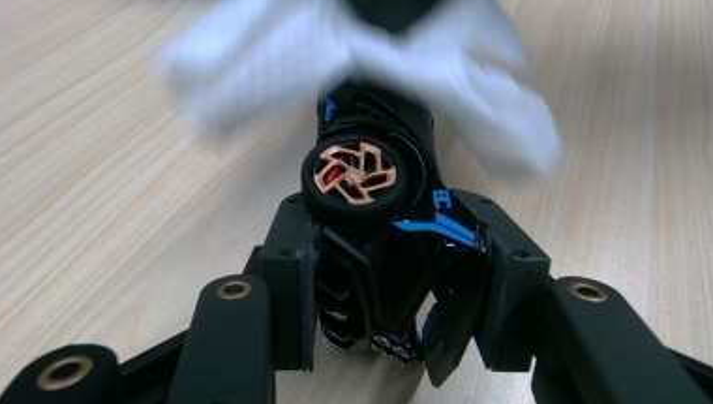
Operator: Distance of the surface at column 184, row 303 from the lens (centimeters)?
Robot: 13.4
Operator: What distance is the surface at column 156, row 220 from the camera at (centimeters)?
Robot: 15.2
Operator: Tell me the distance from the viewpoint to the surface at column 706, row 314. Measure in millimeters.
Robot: 137
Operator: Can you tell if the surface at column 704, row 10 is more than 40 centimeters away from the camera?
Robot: No
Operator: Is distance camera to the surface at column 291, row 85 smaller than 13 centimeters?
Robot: Yes
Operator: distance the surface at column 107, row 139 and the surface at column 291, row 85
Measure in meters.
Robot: 0.126
